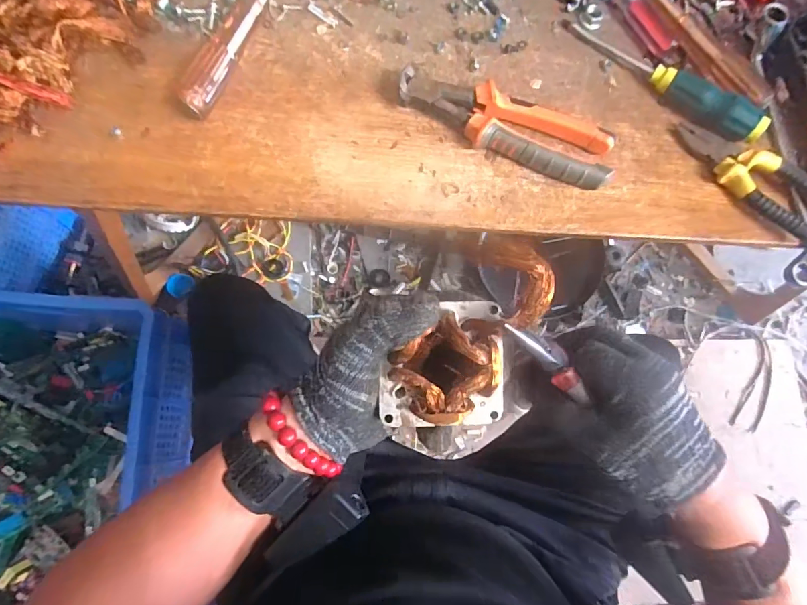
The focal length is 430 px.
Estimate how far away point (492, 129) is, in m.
0.366
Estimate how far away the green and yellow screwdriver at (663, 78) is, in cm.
39.3
